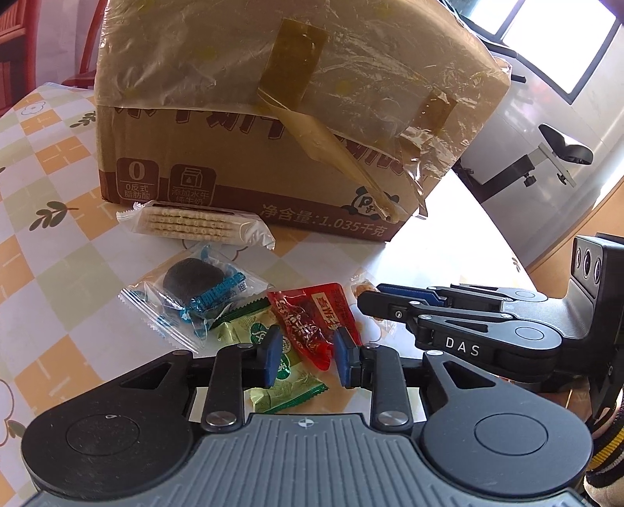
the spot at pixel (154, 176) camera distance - 0.19 meters
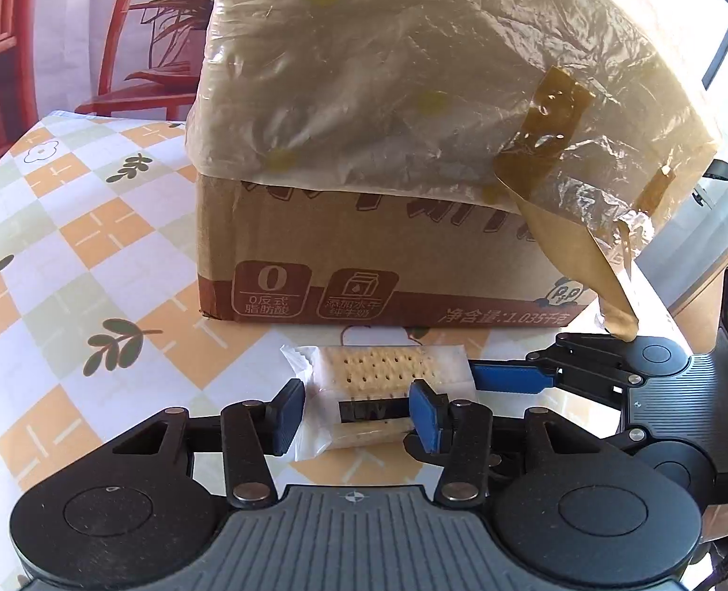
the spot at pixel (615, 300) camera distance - 0.13 meters
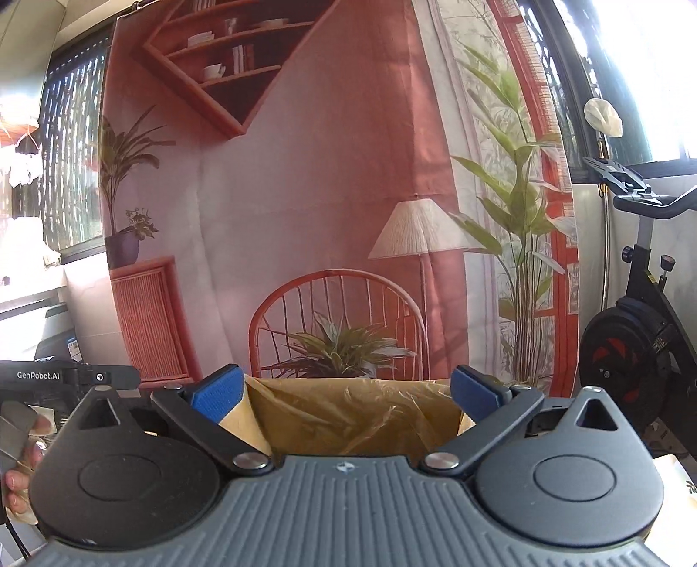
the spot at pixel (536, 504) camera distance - 0.04 meters
